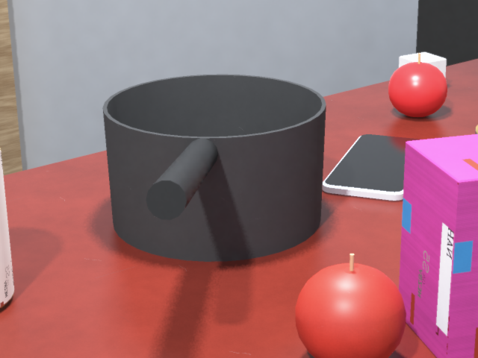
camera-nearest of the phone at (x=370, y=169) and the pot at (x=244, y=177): pot
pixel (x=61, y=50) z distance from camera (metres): 3.047
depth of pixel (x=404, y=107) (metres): 1.061
